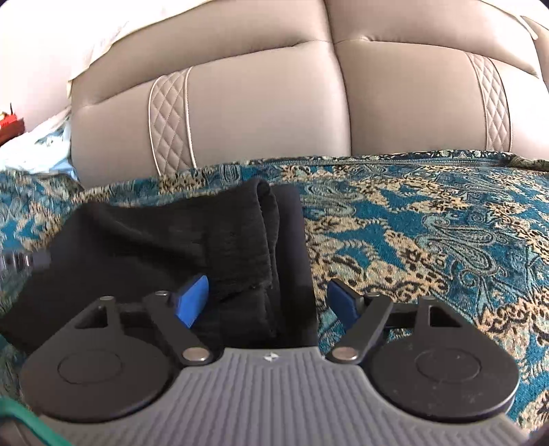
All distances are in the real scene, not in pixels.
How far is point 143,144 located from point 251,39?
298 millimetres

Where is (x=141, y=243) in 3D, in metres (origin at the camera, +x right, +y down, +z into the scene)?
(-0.100, 0.019, 0.180)

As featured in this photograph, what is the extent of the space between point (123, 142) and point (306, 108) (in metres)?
0.376

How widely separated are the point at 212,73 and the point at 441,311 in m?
0.494

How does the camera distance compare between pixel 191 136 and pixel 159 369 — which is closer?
pixel 159 369

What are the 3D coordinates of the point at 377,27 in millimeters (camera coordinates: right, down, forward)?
(213, -384, 374)

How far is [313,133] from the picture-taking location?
42.8 cm

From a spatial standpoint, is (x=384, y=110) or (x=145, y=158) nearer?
(x=384, y=110)

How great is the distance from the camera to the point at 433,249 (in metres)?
0.187

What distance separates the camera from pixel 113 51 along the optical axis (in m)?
0.427

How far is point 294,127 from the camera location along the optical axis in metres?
0.426

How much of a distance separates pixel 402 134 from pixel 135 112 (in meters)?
0.522

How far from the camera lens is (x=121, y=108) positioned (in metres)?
0.451

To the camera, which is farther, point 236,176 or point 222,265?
point 236,176

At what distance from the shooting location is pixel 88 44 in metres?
0.433

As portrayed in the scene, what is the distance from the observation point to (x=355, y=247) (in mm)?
208

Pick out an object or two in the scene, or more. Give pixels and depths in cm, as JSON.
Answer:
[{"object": "pants", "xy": [171, 239], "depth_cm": 17.5}, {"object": "patterned cover", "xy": [428, 223], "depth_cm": 21.6}]

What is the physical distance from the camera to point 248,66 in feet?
1.355
